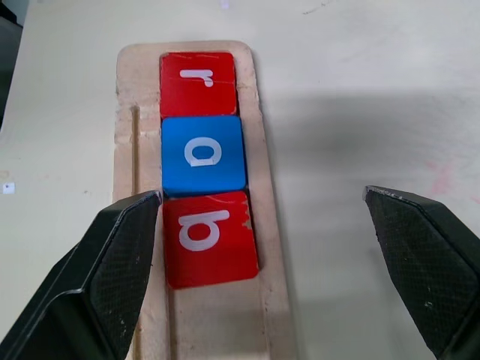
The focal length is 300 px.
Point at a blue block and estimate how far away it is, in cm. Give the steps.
Pixel: (202, 146)
Opposite edges: (162, 157), (243, 154)
Size in the image = √((243 − 162)² + (157 − 154)²) = 81 px
Physical size ≈ 3.2 cm
Distance from the camera = focal length × physical size ÷ size in the image = 300 × 3.2 ÷ 81 = 11.9 cm
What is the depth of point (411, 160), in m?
0.134
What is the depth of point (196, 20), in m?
0.152
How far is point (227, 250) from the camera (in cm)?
10.4
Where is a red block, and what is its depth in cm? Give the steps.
Pixel: (211, 249)
Opposite edges: (164, 246), (253, 233)
Size in the image = √((253 − 164)² + (246 − 233)²) = 90 px
Physical size ≈ 3.2 cm
Distance from the camera = focal length × physical size ÷ size in the image = 300 × 3.2 ÷ 90 = 10.7 cm
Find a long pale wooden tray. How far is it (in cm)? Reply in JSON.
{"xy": [238, 319], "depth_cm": 10.4}
